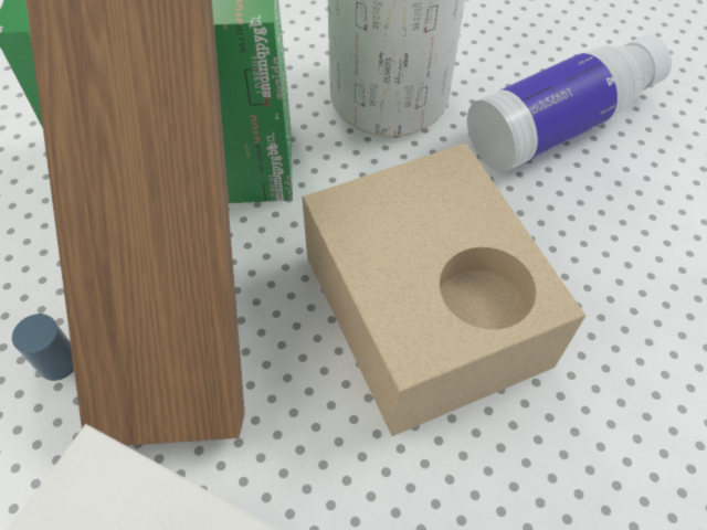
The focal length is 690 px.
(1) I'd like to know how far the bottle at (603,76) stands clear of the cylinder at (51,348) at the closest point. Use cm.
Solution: ~24.4 cm
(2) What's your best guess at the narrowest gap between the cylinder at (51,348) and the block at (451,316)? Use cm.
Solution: ~12.3 cm
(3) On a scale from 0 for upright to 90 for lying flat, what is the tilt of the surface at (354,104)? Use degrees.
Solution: ~0 degrees
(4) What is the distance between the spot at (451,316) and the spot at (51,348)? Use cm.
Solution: ~17.7 cm
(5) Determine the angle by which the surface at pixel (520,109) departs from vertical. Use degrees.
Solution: ~73 degrees
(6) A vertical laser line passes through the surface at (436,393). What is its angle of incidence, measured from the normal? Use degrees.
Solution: ~90 degrees
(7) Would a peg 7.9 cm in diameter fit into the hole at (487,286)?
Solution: no
